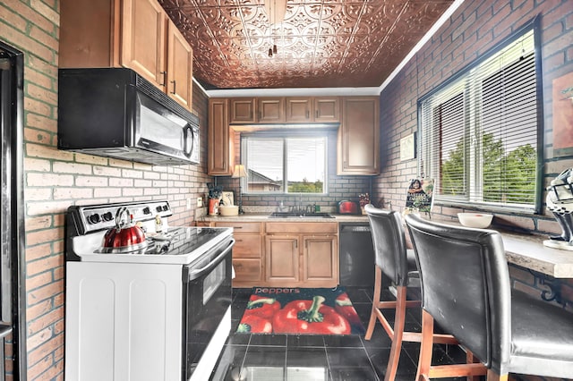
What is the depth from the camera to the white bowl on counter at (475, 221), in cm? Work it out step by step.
Opposite edges: (458, 219), (492, 221)
Real size across the view: about 19.0 cm
Size in pixels = sqrt((492 - 458)^2 + (221 - 219)^2) = 34 px
Focal length: about 250 px
Depth = focal length * real size / size in pixels = 250 * 19.0 / 34 = 139.7 cm
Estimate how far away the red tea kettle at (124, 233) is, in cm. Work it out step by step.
Opposite edges: (102, 243), (147, 243)
Real size across the view: about 24.2 cm
Size in pixels = 147 - 102 = 45 px
Depth = focal length * real size / size in pixels = 250 * 24.2 / 45 = 134.4 cm
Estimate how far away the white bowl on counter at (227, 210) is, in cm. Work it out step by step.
Opposite edges: (218, 210), (239, 210)
Real size across the view: about 25.9 cm
Size in pixels = 239 - 218 = 21 px
Depth = focal length * real size / size in pixels = 250 * 25.9 / 21 = 308.3 cm
